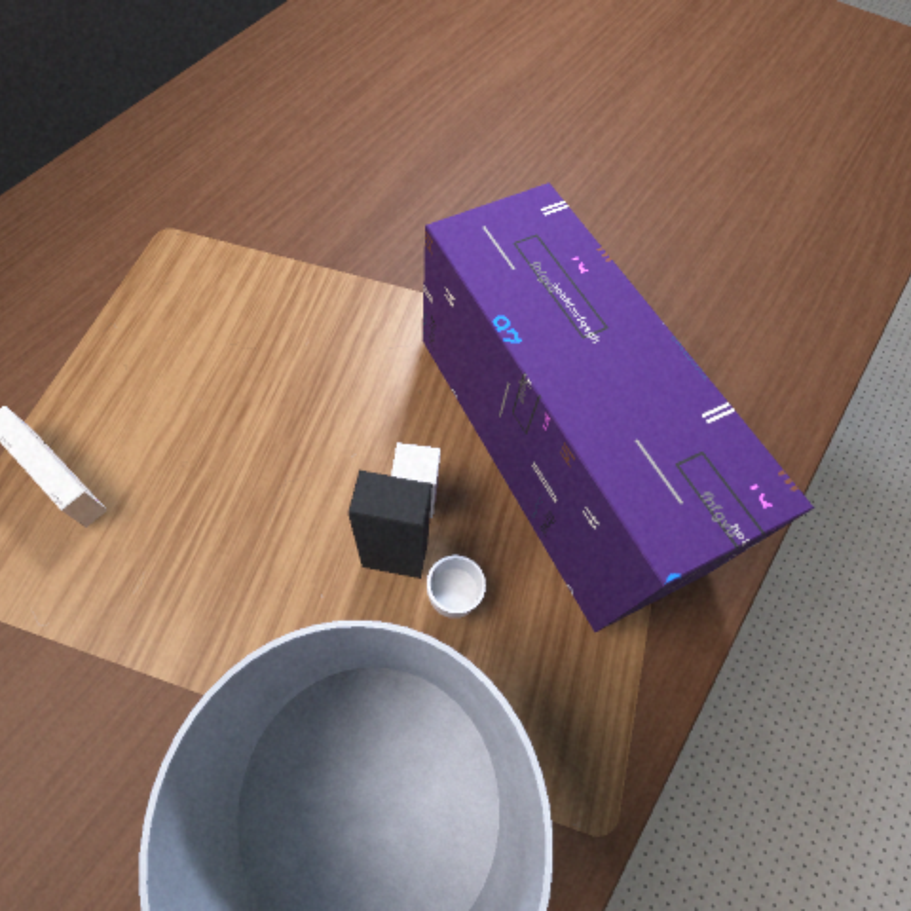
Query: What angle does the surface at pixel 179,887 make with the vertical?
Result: 0°
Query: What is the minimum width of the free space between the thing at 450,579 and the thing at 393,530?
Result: 0.2 in
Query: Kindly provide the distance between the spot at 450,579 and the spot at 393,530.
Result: 3.1 in
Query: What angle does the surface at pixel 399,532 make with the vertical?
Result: 1°
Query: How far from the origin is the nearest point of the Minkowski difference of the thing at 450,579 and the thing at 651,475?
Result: 1.8 in
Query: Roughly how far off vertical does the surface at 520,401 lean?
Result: 0°
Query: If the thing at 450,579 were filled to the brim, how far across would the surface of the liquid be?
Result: 1.1 in
